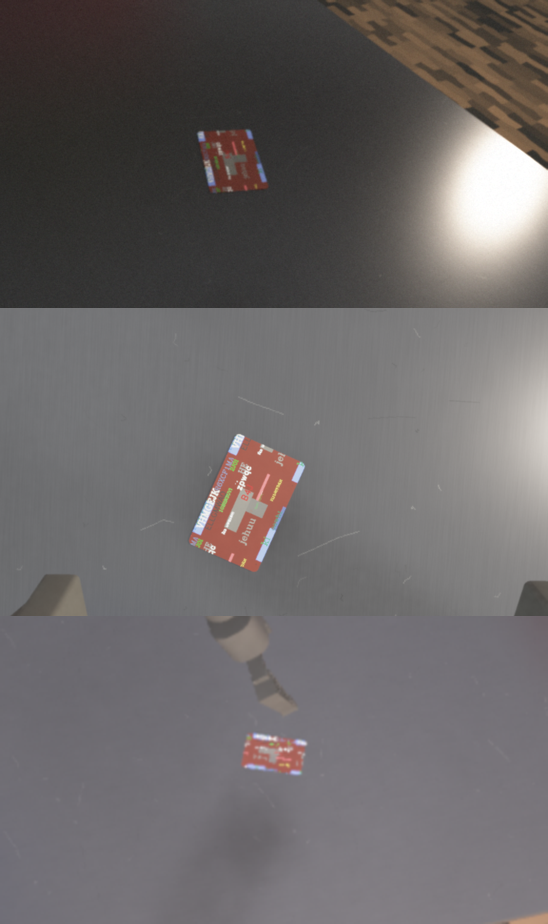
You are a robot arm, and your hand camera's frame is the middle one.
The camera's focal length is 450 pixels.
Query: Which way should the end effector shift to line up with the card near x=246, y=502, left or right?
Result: left
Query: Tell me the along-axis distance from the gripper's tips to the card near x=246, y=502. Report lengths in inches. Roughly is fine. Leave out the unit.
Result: 8
